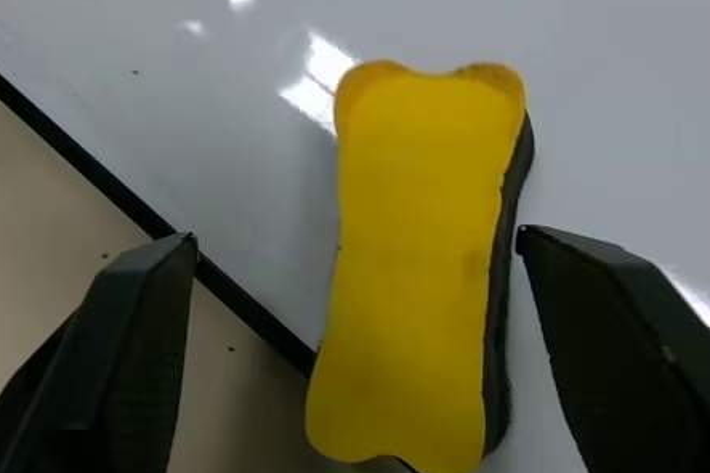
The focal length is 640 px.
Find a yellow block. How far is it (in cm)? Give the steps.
Pixel: (425, 141)
Endpoints: (401, 457), (437, 75)
Size in the image = √((437 - 401)² + (457 - 75)²) = 384 px
Real size ≈ 6.5 cm
Depth = focal length × real size / size in the image = 640 × 6.5 / 384 = 10.8 cm
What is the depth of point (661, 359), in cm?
6.8
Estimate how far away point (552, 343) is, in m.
0.097
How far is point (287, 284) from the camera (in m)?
0.129
